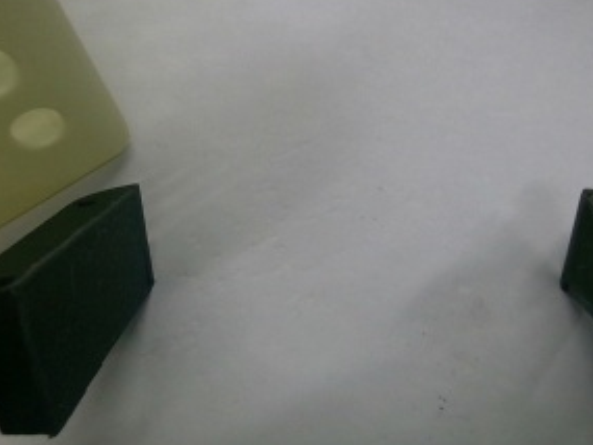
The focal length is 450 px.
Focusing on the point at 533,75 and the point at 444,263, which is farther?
the point at 533,75

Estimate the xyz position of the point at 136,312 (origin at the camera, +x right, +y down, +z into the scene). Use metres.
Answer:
(-0.031, 0.018, 0.091)

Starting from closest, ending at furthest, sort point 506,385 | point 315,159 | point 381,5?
point 506,385 < point 315,159 < point 381,5

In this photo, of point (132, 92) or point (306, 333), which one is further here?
point (132, 92)

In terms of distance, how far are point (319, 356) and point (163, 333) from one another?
0.033 metres

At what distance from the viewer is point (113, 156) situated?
11.1 cm

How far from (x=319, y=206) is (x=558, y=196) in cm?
5.7

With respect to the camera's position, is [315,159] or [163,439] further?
[315,159]

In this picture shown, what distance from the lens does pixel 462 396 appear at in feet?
0.285

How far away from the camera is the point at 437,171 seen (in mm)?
107

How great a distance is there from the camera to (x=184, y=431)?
0.287 ft

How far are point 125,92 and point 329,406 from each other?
9.2 centimetres

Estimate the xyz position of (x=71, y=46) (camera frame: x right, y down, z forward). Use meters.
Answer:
(-0.042, -0.033, 0.088)

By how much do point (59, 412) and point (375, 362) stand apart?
55 millimetres

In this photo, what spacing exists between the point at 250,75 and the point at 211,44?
0.016 m

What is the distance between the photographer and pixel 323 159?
11.0cm

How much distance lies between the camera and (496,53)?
12.2 cm

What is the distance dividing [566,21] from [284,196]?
0.101 meters

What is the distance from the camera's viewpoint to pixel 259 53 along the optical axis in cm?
12.5

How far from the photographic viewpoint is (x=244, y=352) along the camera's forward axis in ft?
0.305

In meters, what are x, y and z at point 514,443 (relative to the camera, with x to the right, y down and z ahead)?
(0.042, 0.042, 0.083)

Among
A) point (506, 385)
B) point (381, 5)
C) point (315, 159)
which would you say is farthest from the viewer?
point (381, 5)

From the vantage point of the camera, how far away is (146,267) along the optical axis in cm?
9.8
